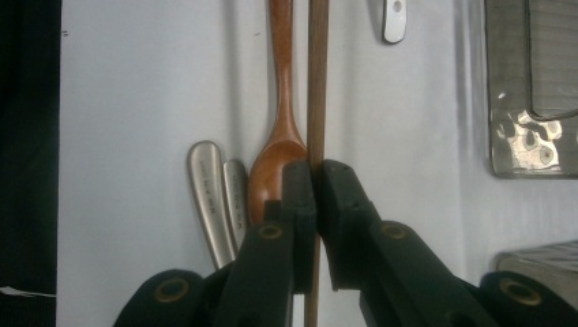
[INFO] the wooden spoon at (282,102) observed depth: 16.5 cm.
[INFO] real distance the wooden spoon at (282,102) to the thin wooden chopstick at (316,75): 8.2 cm.
[INFO] camera-to-spot at (541,142) distance: 16.7 cm.
[INFO] the thin wooden chopstick at (316,75) range from camera: 8.4 cm.
[INFO] the spot at (532,207) depth value: 21.0 cm.
